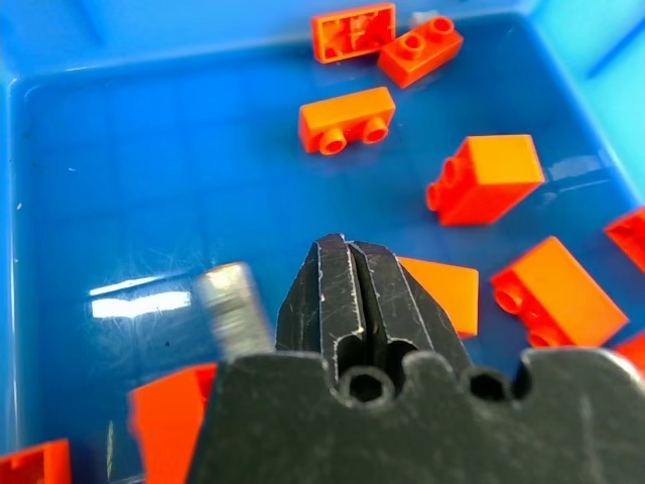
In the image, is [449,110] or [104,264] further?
[449,110]

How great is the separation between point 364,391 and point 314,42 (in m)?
0.16

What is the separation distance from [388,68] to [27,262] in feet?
0.55

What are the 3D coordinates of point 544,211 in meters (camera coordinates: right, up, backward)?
(0.097, 0.012, -0.169)

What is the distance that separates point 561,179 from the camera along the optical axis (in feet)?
0.57

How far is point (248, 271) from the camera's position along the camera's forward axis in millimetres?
153

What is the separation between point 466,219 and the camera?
0.510 ft

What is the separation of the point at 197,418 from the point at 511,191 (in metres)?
0.12

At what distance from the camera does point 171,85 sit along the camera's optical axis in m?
0.18

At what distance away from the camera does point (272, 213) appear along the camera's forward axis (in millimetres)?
160

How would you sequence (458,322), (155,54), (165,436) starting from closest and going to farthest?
1. (165,436)
2. (458,322)
3. (155,54)

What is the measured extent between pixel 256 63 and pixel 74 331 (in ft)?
0.45

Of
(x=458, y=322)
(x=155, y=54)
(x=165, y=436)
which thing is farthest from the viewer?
(x=155, y=54)

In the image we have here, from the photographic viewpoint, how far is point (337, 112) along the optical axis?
152 mm

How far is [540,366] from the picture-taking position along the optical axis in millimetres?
60

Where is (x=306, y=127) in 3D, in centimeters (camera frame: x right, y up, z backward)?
(-0.4, 4.3, -15.3)

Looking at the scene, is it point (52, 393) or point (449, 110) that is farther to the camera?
point (449, 110)

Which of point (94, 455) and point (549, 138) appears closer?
point (94, 455)

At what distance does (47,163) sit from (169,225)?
59mm

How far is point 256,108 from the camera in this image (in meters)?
0.18

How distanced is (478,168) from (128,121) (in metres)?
0.14

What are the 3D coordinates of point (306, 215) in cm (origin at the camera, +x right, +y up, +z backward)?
(-0.5, 1.0, -16.2)

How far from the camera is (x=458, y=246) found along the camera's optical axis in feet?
0.53
